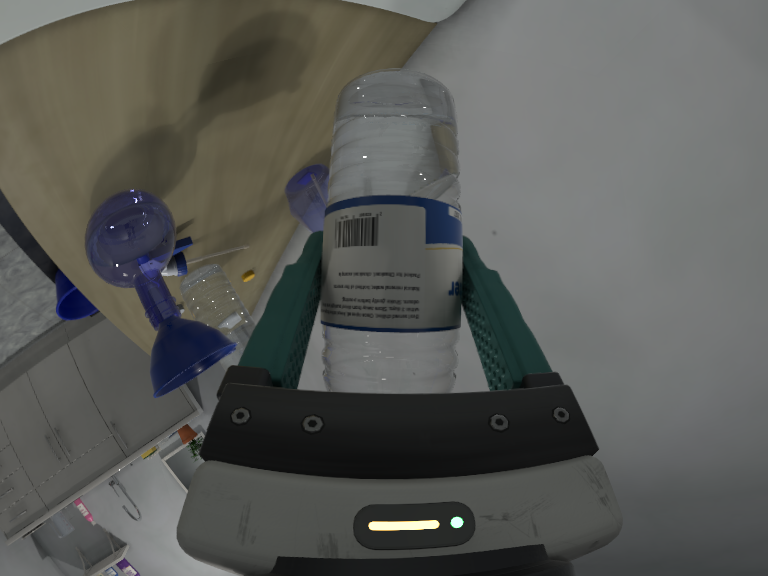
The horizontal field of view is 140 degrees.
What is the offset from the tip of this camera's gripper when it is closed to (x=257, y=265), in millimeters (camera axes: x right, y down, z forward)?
(-287, -28, 498)

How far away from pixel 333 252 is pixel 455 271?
4.9 centimetres

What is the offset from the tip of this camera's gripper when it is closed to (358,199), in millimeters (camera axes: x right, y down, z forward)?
(-13, -11, -53)

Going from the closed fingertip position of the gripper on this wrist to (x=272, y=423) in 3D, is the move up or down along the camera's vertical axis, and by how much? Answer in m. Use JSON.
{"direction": "down", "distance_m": 0.049}

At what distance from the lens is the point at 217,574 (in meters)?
1.407

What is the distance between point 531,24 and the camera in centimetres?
19.4

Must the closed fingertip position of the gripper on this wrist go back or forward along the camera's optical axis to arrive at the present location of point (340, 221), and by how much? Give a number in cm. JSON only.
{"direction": "back", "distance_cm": 4.9}

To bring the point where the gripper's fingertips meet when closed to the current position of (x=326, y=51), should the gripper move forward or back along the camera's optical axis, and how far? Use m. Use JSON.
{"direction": "forward", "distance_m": 0.051}

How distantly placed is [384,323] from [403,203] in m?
0.043

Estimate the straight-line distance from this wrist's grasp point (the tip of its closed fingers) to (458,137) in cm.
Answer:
21.6

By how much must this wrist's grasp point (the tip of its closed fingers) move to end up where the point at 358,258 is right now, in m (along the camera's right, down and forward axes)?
(-0.013, 0.011, -0.054)

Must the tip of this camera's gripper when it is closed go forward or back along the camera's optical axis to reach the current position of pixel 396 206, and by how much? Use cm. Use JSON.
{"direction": "back", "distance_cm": 5.7}

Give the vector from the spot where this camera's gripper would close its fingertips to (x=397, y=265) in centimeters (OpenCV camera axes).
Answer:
(0.1, 1.4, -5.7)

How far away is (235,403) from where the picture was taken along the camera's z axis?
0.058m

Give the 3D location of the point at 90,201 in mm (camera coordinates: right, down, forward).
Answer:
(-247, -73, 175)

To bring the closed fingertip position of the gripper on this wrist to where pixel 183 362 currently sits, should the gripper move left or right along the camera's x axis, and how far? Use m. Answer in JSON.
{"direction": "left", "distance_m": 0.139}

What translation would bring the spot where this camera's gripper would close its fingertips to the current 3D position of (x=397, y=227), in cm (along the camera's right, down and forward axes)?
(0.1, 0.1, -5.7)

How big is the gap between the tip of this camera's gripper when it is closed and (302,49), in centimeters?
19.0

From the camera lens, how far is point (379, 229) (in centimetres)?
11.1
